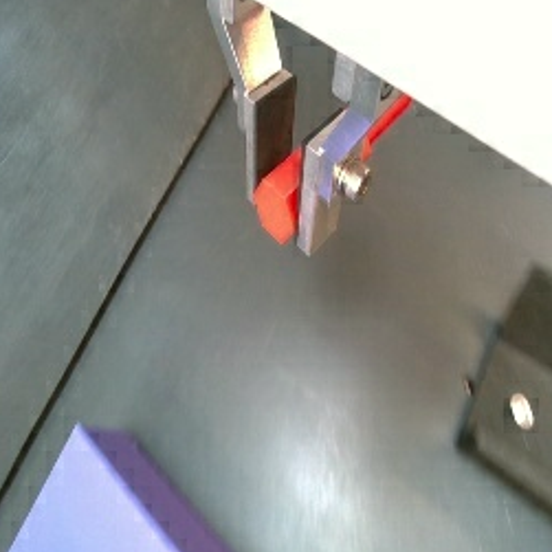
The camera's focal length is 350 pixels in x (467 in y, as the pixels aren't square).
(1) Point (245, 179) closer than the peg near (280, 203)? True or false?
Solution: False.
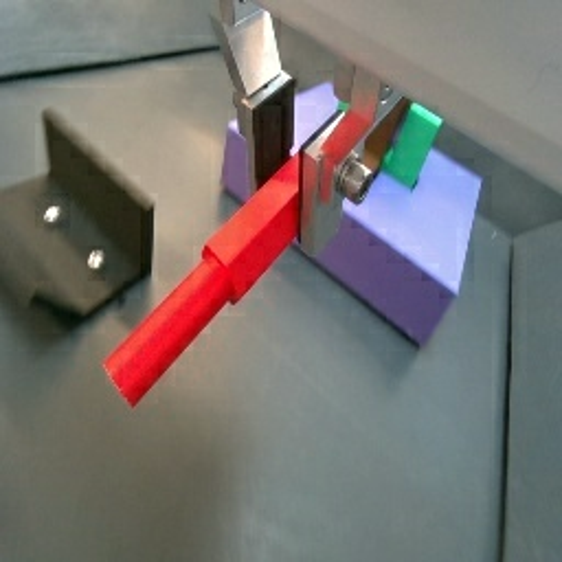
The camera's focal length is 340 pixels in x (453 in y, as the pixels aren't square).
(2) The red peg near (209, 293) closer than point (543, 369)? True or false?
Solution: True.
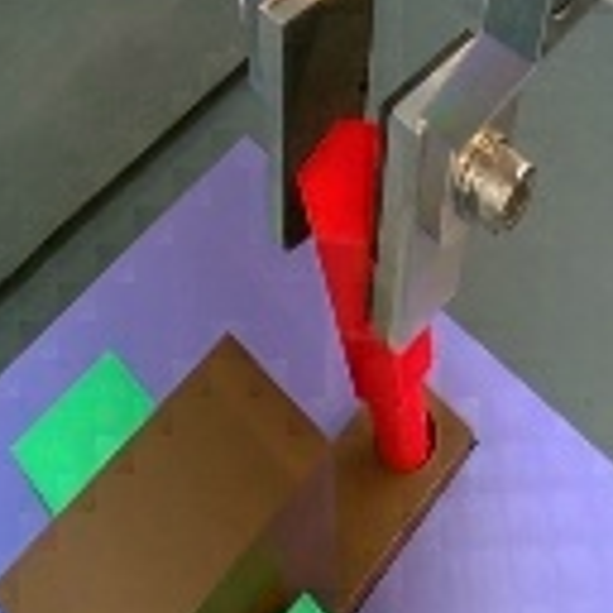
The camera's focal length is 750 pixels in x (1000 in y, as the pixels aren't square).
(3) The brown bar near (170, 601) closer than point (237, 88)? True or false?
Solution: True.
